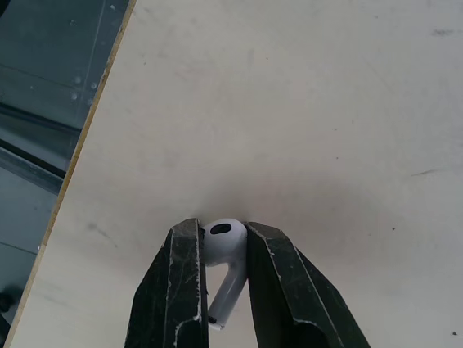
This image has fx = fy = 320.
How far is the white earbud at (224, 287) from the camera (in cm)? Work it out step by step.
True span: about 3.2 cm
Opposite edges: (224, 219), (224, 325)
Span in the image = 325 - 219 = 106 px
Depth = focal length * true span / span in the image = 320 * 3.2 / 106 = 9.7 cm
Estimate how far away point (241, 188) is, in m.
0.098
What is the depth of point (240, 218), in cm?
10.0
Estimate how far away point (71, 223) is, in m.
0.103
